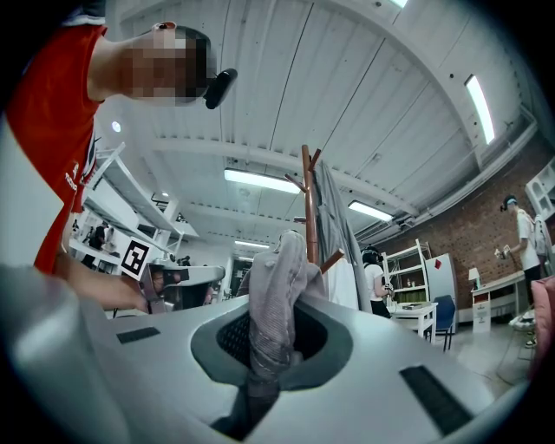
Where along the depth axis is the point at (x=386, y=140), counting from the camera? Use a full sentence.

From the look of it, the point at (x=386, y=140) is 1.36 metres from the camera.

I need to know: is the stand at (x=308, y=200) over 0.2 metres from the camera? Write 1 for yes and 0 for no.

1

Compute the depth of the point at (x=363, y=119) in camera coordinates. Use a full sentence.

The camera's distance to the point at (x=363, y=119) comes out to 1.22 metres.

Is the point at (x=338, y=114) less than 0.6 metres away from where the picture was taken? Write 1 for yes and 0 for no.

0

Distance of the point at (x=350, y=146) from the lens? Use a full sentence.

The estimated depth of the point at (x=350, y=146) from the camera is 1.60 metres.

